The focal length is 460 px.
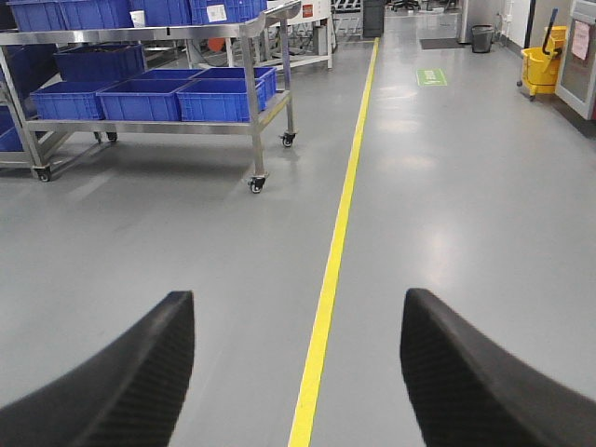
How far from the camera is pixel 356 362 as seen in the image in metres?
1.46

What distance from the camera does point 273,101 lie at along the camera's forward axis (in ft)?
9.22

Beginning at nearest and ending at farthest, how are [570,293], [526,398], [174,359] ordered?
[526,398], [174,359], [570,293]

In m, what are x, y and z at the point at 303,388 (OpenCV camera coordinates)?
(0.016, 0.539, 1.381)

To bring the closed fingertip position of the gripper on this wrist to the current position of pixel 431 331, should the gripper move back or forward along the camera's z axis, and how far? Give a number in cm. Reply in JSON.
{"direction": "back", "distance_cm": 2.3}

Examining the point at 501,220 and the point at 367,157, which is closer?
the point at 501,220

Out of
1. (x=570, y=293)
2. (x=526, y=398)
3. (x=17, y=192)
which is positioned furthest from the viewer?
(x=17, y=192)

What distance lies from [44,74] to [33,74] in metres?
0.10

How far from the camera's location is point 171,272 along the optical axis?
1.95m

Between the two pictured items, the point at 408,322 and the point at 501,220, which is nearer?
the point at 408,322

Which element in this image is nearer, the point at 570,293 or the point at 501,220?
the point at 570,293

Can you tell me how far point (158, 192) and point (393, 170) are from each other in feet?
4.52

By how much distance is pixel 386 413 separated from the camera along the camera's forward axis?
129.0 centimetres

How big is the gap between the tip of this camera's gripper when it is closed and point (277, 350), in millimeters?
1469

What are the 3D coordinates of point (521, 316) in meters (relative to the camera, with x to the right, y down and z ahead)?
(0.772, 0.372, 1.604)

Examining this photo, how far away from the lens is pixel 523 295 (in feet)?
5.57

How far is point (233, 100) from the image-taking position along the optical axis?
2428 millimetres

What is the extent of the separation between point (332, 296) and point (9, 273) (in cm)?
141.1

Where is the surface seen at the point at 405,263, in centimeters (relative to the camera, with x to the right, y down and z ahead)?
(44.9, 22.7, 191.5)

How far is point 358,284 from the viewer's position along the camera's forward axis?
5.913 feet

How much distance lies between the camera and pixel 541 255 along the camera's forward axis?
191.3cm

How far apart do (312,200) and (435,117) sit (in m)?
1.62

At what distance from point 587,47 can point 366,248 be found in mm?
2225

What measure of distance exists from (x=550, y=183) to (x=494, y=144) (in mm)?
603

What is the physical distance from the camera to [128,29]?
2331 mm

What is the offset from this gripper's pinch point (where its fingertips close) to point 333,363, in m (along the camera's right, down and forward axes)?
(0.114, 0.461, 1.339)

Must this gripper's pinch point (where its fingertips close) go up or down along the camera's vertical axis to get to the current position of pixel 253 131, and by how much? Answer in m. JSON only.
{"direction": "up", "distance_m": 0.434}
